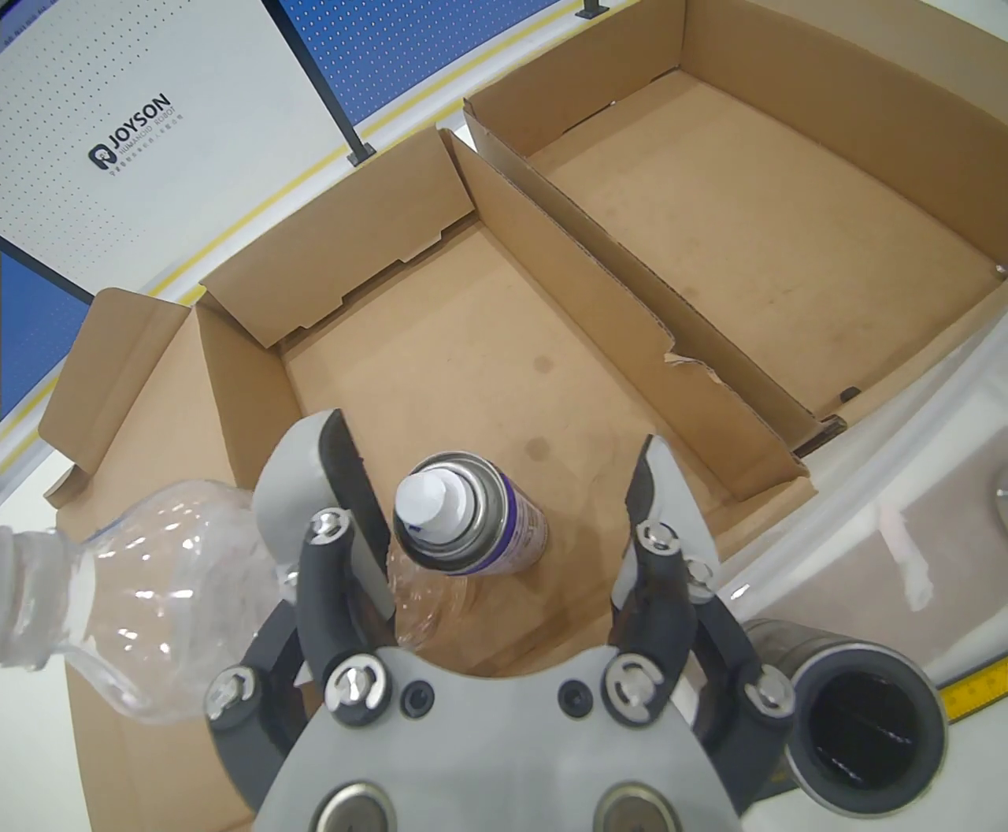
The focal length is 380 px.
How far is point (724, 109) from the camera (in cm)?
28.6
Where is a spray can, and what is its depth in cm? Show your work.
Location: (472, 521)
Opposite edges: (423, 566), (510, 479)
Span in the image = √((510 - 423)² + (566 - 479)²) = 123 px
Physical span ≈ 4.1 cm
Depth = focal length · physical span / span in the image = 380 · 4.1 / 123 = 12.7 cm
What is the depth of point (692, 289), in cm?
24.0
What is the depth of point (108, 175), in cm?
143.0
